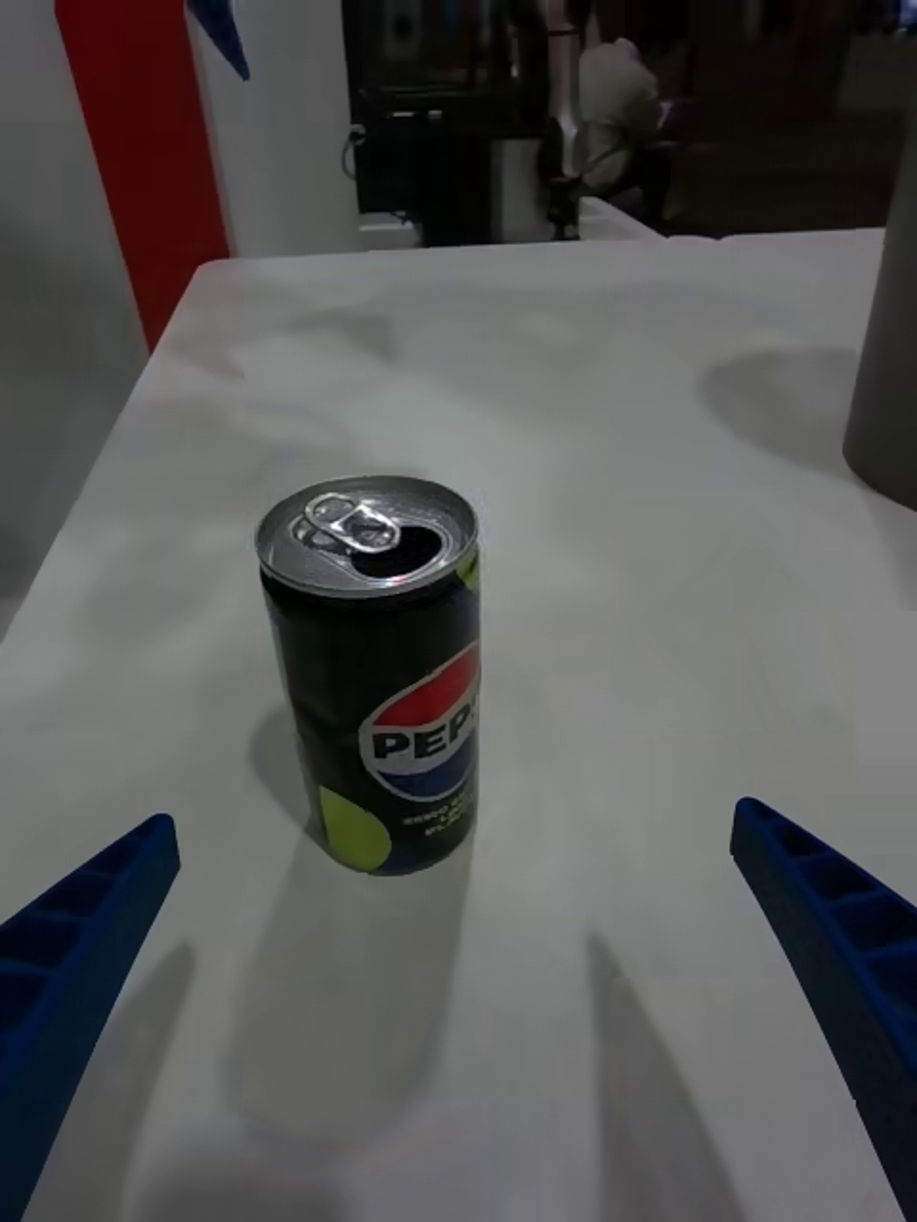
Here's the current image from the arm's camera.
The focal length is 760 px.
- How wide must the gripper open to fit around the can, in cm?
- 4.8 cm.
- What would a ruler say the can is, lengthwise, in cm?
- 11.0 cm.
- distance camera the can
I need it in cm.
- 16.6 cm.
